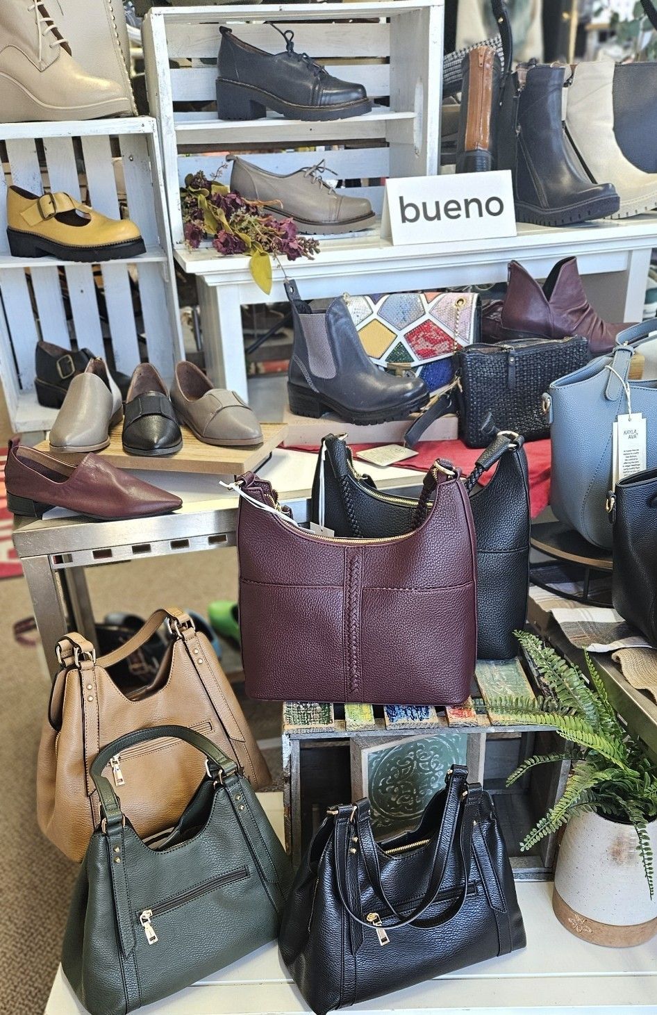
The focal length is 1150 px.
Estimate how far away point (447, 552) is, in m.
1.35
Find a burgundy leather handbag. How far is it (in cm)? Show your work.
Location: (359, 603)
Edges: (239, 603), (474, 603)
Span in the image = 474 − 239 = 235 px
True span ≈ 28.2 cm
Distance from the camera = focal length × true span / span in the image = 1150 × 28.2 / 235 = 138.0 cm
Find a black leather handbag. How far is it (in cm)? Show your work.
Location: (489, 517)
Edges: (319, 460), (527, 570)
Span in the image = √((527 − 319)² + (570 − 460)²) = 235 px
True span ≈ 29.7 cm
Distance from the camera = focal length × true span / span in the image = 1150 × 29.7 / 235 = 145.3 cm
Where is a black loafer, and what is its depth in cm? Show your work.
Location: (280, 83)
Edges: (217, 67), (371, 105)
Span in the image = √((371 − 217)² + (105 − 67)²) = 159 px
True span ≈ 25.9 cm
Distance from the camera = focal length × true span / span in the image = 1150 × 25.9 / 159 = 187.3 cm
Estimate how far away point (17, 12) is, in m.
1.75
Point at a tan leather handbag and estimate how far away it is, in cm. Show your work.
Location: (130, 711)
Edges: (37, 814), (219, 666)
Span in the image = √((219 − 37)² + (814 − 666)²) = 235 px
True span ≈ 30.0 cm
Distance from the camera = focal length × true span / span in the image = 1150 × 30.0 / 235 = 146.8 cm
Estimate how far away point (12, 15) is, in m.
1.75
